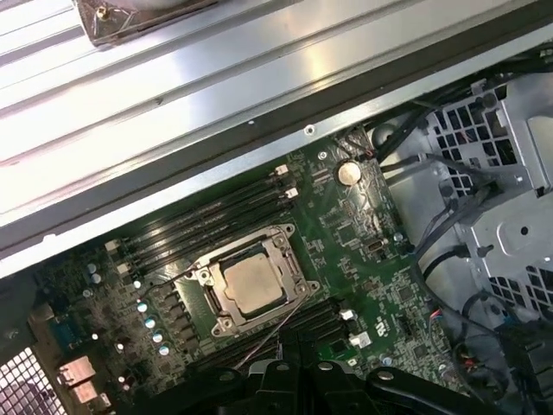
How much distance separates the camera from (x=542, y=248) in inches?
9.35

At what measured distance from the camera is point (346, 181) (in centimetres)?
29.6

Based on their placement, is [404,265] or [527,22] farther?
[404,265]

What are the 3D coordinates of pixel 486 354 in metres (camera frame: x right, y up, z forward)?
(0.201, -0.136, 0.323)

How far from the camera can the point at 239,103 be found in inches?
12.28

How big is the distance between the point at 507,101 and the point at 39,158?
1.213 ft

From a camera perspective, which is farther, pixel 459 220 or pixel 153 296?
pixel 153 296

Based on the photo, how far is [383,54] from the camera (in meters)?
0.322

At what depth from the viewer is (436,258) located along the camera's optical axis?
0.326 metres

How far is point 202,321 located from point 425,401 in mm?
229

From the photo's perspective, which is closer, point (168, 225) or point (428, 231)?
point (428, 231)

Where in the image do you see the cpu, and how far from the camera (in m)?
(252, 283), 0.290 m

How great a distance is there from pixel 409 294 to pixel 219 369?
0.249m

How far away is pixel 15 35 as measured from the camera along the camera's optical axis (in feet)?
0.944

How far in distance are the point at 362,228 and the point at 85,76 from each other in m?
0.278

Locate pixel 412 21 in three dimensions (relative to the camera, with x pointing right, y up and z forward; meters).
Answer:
(0.131, 0.181, 0.322)

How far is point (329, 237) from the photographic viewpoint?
0.303m

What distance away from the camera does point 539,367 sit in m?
0.250
